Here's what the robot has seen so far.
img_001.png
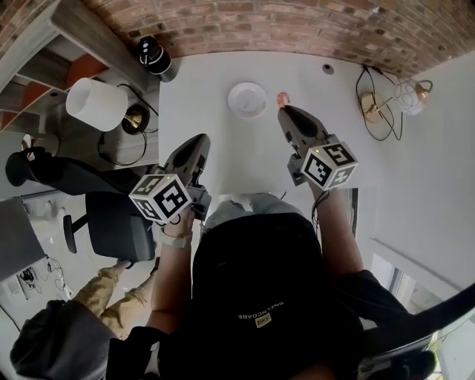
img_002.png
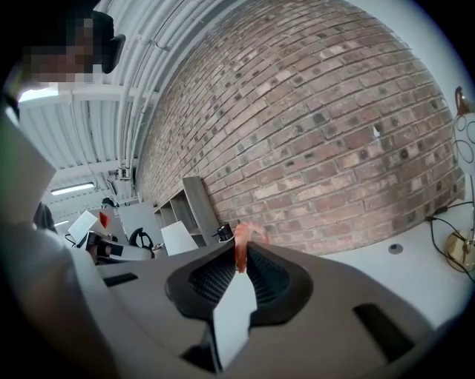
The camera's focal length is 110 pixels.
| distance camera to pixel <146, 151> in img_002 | 148.9 cm. |
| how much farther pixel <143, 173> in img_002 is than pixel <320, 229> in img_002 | 149.4 cm. |
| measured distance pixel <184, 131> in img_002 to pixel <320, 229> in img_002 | 103.5 cm. |
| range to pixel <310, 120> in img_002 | 32.4 cm. |
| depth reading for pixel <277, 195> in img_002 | 45.6 cm. |
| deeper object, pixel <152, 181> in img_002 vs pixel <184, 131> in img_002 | Pixel <152, 181> in img_002. |
